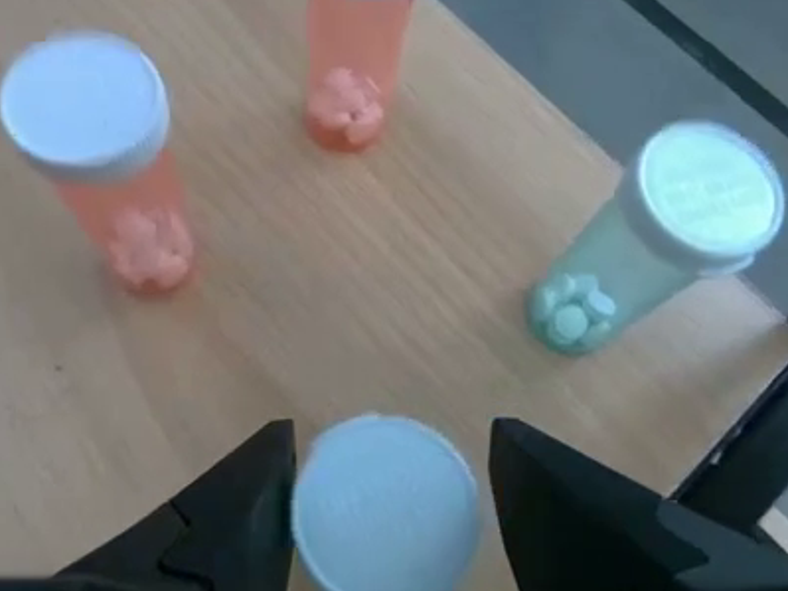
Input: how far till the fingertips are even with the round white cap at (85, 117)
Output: about 1.3 centimetres
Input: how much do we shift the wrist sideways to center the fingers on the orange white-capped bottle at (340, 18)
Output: left: 1.1 centimetres
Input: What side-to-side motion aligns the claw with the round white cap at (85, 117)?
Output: left: 5.2 centimetres
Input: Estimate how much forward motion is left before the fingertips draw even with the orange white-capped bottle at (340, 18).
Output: about 5.5 centimetres
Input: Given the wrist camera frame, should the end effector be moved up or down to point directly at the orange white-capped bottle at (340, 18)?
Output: up
